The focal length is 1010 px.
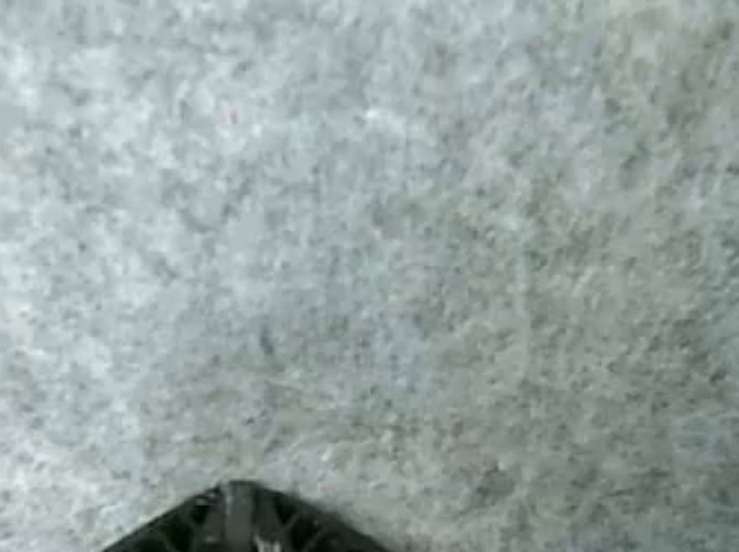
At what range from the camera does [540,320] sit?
0.111m

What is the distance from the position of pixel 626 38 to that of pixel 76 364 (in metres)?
0.066

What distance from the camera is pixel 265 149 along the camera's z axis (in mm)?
103

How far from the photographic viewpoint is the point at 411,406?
0.365 ft

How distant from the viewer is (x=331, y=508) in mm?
113

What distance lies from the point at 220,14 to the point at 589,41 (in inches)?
1.46

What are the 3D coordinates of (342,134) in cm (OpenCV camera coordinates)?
(-0.3, -1.4, 10.4)

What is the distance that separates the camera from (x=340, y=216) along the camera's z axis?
0.347 feet

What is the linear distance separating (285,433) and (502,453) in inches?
0.97

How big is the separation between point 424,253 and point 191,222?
0.025m

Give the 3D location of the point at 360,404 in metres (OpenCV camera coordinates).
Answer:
(-0.001, 0.014, 0.110)

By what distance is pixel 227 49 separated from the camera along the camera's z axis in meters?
0.101

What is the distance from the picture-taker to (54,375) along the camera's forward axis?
0.105 metres

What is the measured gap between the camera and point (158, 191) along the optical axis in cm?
10.3

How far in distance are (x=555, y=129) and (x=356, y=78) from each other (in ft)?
0.070

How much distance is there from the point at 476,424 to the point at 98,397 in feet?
0.136

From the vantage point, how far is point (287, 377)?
109 mm

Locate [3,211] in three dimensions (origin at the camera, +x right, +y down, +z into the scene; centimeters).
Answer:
(-3.7, -0.7, 10.1)
